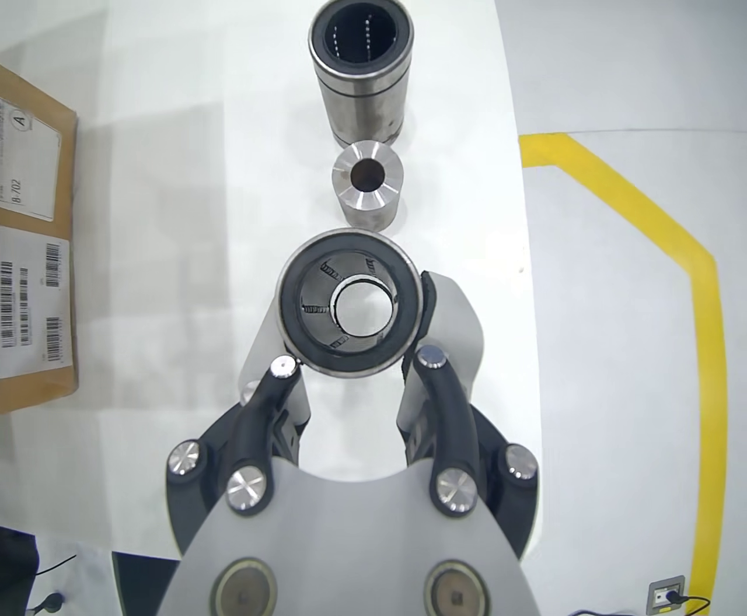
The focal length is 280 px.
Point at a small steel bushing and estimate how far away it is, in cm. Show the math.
Location: (367, 186)
Edge pixels: (332, 178), (400, 191)
Span in pixels = sqrt((400 - 332)**2 + (191 - 178)**2) = 69 px
Actual span ~ 3.7 cm
Depth = focal length * actual span / span in pixels = 280 * 3.7 / 69 = 15.0 cm
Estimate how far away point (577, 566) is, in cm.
69.6
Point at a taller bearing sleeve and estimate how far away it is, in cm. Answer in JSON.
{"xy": [362, 76], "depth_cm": 12.4}
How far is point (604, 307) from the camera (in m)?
0.724
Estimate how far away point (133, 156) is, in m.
0.212
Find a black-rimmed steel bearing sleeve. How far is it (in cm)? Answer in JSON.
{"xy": [292, 303], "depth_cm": 9.9}
